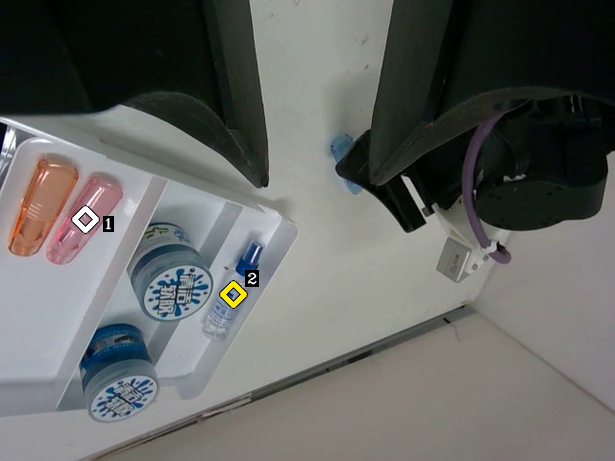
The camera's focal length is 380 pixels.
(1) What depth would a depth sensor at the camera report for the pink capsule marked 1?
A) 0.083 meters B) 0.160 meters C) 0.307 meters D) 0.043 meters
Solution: C
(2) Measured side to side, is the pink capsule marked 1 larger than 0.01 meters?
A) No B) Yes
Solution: B
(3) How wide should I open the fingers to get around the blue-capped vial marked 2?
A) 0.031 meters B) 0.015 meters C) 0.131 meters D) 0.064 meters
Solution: A
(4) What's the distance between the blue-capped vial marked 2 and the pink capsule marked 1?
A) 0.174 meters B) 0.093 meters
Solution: A
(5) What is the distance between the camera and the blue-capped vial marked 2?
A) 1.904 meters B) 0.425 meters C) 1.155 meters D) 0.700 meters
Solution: B
